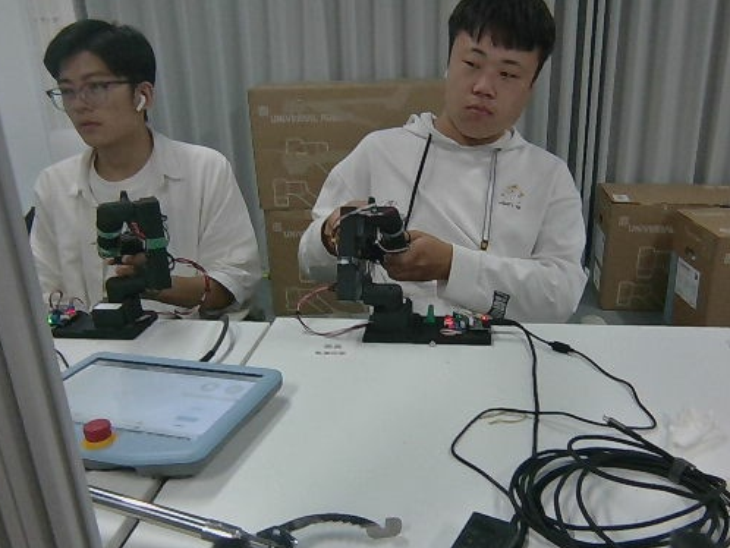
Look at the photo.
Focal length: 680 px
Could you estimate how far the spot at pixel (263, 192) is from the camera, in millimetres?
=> 2898 millimetres
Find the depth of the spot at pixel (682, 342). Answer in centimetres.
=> 100.2 centimetres
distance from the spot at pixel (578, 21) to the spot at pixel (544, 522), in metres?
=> 2.791 metres
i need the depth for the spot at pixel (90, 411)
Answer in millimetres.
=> 834 millimetres
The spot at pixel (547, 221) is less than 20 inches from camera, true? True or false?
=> False
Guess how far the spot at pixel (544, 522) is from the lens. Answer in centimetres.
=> 63.2 centimetres
